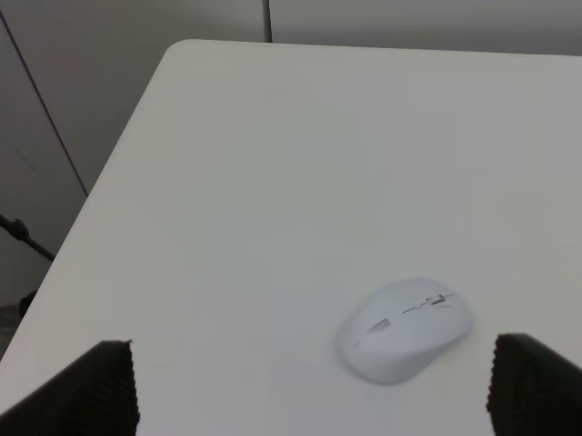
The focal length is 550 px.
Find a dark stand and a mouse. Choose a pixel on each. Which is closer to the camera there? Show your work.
Dark stand: at (18, 232), depth ≈ 86.0 cm
Mouse: at (405, 330), depth ≈ 39.8 cm
Depths: 39.8 < 86.0
Closer: mouse
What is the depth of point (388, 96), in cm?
57.8
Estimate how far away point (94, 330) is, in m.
0.401
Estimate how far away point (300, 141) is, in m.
0.533
